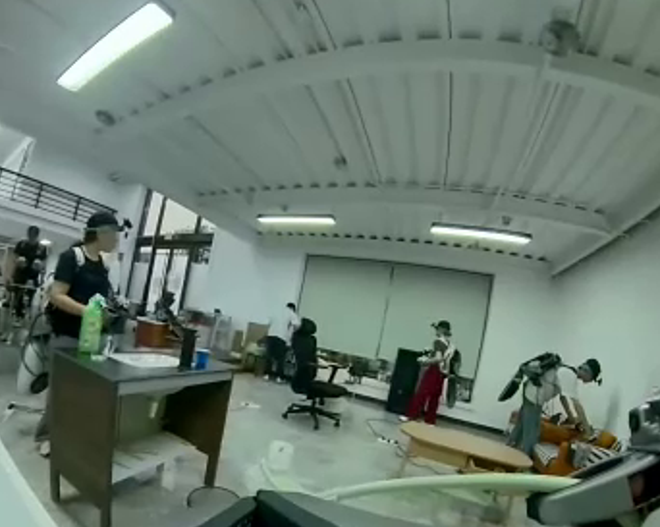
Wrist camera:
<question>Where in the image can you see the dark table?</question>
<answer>(109, 394)</answer>
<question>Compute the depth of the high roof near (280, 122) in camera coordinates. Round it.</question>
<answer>2.7 metres</answer>
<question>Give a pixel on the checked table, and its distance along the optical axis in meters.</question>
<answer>No checked table in view, so I can't say.</answer>
